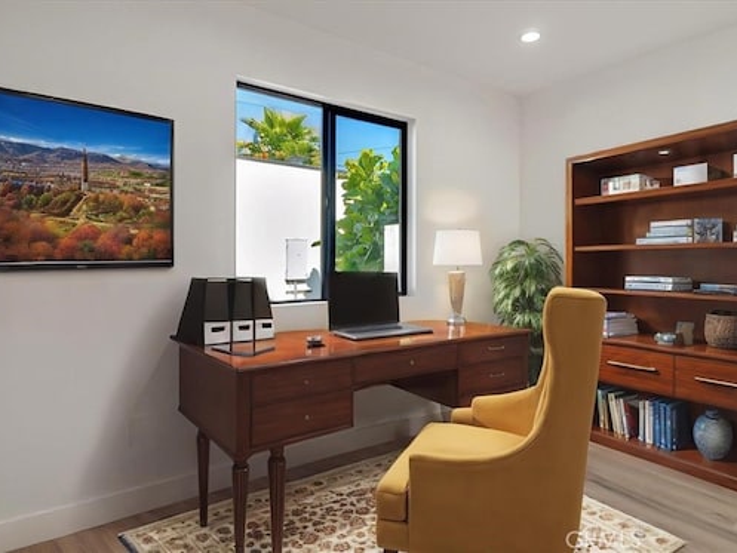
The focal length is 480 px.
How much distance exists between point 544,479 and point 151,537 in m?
1.68

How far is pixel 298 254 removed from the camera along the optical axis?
9.69 ft

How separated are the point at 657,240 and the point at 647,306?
56cm

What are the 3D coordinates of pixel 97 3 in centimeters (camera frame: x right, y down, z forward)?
(-123, -123, 220)

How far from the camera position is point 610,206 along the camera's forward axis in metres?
3.43

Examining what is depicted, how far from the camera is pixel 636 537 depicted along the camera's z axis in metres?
2.01

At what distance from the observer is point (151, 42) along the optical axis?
2.35m

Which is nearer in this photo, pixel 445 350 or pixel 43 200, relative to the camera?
pixel 43 200

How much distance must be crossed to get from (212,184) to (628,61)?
9.61 ft

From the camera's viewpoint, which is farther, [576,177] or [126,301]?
[576,177]

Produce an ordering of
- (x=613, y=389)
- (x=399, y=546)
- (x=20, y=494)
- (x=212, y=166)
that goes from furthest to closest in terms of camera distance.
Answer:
(x=613, y=389) → (x=212, y=166) → (x=20, y=494) → (x=399, y=546)

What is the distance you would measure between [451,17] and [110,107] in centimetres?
188

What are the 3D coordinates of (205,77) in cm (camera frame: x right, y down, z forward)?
(-84, -103, 250)

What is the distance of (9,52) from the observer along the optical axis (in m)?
2.01

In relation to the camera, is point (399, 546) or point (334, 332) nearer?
point (399, 546)

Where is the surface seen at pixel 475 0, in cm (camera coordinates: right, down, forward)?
(58, -149, 256)

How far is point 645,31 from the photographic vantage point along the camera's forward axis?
2.87 metres

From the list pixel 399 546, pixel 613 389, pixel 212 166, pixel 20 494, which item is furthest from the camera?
pixel 613 389

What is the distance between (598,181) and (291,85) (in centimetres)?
228

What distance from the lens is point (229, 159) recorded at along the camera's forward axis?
2.59 m

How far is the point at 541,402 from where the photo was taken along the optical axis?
1.50 m

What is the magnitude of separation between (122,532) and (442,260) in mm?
2224

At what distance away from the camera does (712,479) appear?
2492mm
